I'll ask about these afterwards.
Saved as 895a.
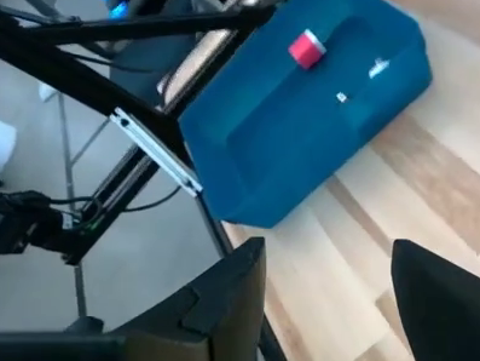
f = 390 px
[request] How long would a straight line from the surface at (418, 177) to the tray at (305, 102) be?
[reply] The straight-line distance between the surface at (418, 177) and the tray at (305, 102) is 7.0 inches.
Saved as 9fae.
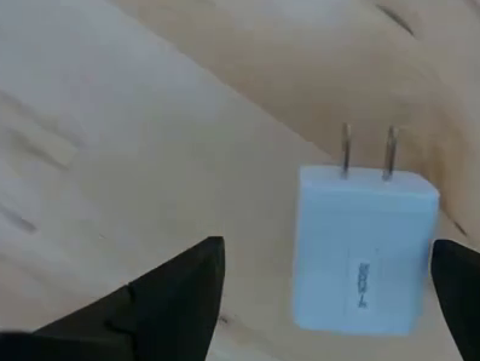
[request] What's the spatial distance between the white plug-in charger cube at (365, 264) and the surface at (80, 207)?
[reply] As the crow flies, the white plug-in charger cube at (365, 264) to the surface at (80, 207) is 4.0 inches.
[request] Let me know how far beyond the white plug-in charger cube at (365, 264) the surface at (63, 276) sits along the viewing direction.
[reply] The difference in camera distance, the surface at (63, 276) minus the white plug-in charger cube at (365, 264), is 2.0 inches.
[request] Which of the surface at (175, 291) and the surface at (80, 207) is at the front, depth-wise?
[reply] Of the surface at (175, 291) and the surface at (80, 207), the camera is closer to the surface at (175, 291).
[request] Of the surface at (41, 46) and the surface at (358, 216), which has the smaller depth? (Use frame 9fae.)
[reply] Looking at the surface at (41, 46) and the surface at (358, 216), what sits nearer the lens is the surface at (358, 216).
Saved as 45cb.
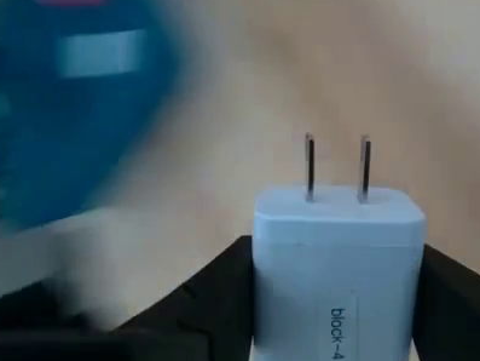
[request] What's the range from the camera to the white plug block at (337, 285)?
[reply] The range from the camera to the white plug block at (337, 285) is 3.3 inches.
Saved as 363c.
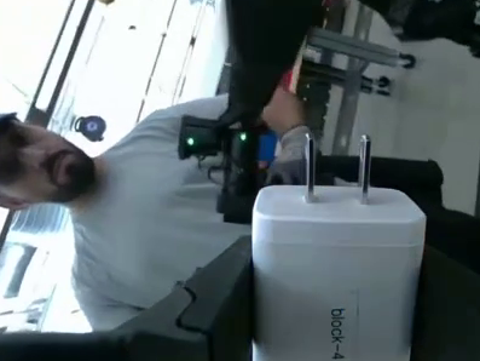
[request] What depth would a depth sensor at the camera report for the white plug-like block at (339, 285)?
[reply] Measured from the camera, the white plug-like block at (339, 285) is 3.4 inches away.
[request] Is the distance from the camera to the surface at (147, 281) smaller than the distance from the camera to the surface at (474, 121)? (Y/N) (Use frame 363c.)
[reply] Y
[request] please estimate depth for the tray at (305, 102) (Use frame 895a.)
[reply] The distance from the camera to the tray at (305, 102) is 18.1 inches.
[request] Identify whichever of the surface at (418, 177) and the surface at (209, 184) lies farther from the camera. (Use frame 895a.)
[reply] Seen from the camera, of the surface at (418, 177) and the surface at (209, 184) the further one is the surface at (209, 184).
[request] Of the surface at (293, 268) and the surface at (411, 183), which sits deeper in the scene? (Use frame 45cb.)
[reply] Depth comparison of the surface at (293, 268) and the surface at (411, 183): the farther is the surface at (411, 183).
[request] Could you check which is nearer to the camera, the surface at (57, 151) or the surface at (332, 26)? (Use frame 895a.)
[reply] Looking at the surface at (57, 151) and the surface at (332, 26), what sits nearer the lens is the surface at (332, 26).
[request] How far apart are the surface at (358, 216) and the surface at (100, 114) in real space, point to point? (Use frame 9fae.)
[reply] From the surface at (358, 216) to the surface at (100, 114) it is 3.5 inches.
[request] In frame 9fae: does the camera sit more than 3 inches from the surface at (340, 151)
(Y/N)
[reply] Y
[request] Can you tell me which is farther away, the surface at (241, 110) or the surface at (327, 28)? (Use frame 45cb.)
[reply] Ranking the surface at (241, 110) and the surface at (327, 28) by depth, the farther comes out as the surface at (241, 110).
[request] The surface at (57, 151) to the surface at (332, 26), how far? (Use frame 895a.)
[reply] The distance from the surface at (57, 151) to the surface at (332, 26) is 136.4 inches.
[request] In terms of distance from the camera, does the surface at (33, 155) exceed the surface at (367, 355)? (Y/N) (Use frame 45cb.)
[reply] Y
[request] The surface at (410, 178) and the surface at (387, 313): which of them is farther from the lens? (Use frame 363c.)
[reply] Ranking the surface at (410, 178) and the surface at (387, 313) by depth, the farther comes out as the surface at (410, 178).
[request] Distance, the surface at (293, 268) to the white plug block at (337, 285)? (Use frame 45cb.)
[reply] The Euclidean distance from the surface at (293, 268) to the white plug block at (337, 285) measures 0.4 inches.
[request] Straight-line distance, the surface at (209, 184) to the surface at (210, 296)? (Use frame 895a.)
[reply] The surface at (209, 184) and the surface at (210, 296) sit about 13.9 inches from each other.
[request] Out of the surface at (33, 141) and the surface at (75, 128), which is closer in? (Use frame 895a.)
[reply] Looking at the surface at (33, 141) and the surface at (75, 128), what sits nearer the lens is the surface at (75, 128).
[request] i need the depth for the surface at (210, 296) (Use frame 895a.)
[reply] Looking through the camera, the surface at (210, 296) is about 2.8 inches away.
